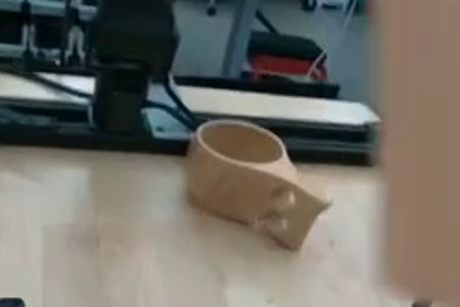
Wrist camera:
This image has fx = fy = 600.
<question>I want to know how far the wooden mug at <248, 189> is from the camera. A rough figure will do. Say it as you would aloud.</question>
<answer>Fifty-three centimetres.</answer>
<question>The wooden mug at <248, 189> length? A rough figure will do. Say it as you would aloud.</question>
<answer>Fourteen centimetres.</answer>
